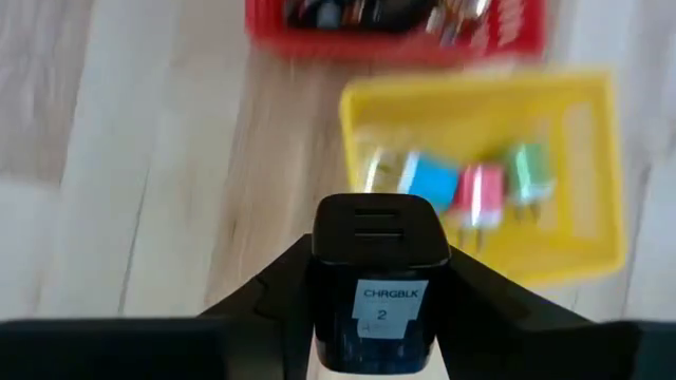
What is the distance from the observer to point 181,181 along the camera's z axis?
20.1cm

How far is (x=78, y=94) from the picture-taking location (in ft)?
0.623

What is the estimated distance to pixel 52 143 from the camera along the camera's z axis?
189 millimetres

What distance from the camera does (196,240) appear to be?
20.4 centimetres

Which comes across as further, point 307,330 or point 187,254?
point 187,254

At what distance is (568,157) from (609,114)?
1.29 inches

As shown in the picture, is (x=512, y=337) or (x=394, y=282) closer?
(x=512, y=337)

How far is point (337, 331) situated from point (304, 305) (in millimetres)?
16

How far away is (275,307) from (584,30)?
29.2 centimetres

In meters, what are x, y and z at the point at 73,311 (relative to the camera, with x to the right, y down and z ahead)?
(-0.152, 0.069, 0.194)

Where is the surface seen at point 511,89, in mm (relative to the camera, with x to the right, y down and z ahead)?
(99, -58, 194)

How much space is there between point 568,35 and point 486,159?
4.32 inches

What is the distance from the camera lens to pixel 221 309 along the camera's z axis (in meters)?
0.062

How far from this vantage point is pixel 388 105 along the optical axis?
188mm

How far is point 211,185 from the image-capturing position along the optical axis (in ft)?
0.669

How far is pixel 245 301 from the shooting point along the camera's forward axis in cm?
6.4

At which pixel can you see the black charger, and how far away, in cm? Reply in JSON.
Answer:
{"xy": [372, 277], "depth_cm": 7.7}
